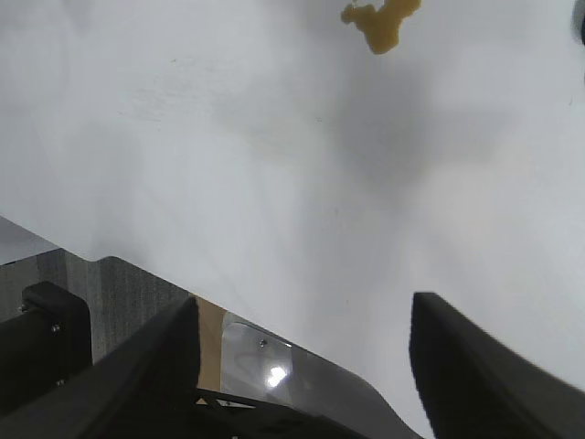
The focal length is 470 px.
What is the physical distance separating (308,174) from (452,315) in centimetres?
25.0

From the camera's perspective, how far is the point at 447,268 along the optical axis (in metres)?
0.302

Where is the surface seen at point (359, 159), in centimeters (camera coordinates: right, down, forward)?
(4.4, -3.4, 32.2)

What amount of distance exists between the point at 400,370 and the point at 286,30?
0.254 metres

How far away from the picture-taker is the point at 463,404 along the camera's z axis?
89 millimetres

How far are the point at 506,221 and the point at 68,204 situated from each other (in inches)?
17.53

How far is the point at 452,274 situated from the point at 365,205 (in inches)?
2.86

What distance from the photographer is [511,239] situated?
10.98 inches

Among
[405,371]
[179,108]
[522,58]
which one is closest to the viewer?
[522,58]

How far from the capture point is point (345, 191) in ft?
1.089

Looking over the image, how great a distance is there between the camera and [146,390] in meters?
0.085

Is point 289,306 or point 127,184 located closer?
point 289,306

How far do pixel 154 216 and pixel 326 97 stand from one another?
21.3 centimetres

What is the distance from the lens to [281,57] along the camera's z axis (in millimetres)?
342

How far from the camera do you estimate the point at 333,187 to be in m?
0.337

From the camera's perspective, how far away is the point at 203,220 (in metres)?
0.413

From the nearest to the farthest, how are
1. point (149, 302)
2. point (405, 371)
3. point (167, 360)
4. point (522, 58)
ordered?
1. point (167, 360)
2. point (522, 58)
3. point (405, 371)
4. point (149, 302)

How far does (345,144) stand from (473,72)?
9.2 cm

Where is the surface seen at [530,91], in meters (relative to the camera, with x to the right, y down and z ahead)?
(0.129, -0.065, 0.260)

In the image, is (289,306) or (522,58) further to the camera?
(289,306)

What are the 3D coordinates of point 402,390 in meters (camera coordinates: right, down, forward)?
(0.076, 0.128, 0.334)

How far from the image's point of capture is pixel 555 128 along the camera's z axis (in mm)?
257

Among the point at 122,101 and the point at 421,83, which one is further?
the point at 122,101
